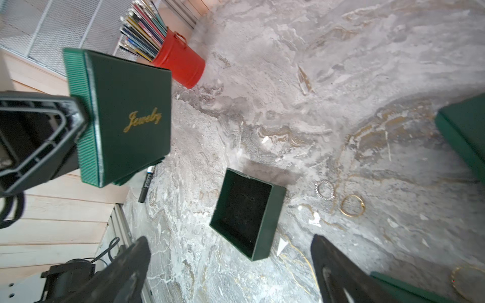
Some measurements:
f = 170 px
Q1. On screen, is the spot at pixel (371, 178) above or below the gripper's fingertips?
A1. above

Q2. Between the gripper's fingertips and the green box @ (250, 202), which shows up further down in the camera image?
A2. the gripper's fingertips

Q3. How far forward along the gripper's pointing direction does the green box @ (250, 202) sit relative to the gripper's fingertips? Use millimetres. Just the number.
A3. 109

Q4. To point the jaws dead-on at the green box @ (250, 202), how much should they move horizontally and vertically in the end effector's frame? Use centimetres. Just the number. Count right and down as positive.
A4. (+2.1, +7.1)

